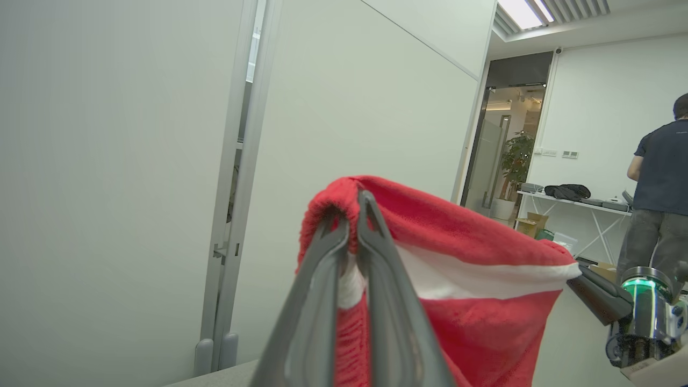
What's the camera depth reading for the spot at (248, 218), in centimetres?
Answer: 69.9 cm
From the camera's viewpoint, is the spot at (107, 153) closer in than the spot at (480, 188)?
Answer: Yes
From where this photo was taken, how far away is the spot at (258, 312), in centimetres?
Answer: 76.1 cm
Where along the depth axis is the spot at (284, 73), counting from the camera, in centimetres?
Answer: 68.8 cm
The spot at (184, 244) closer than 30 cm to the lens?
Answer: No
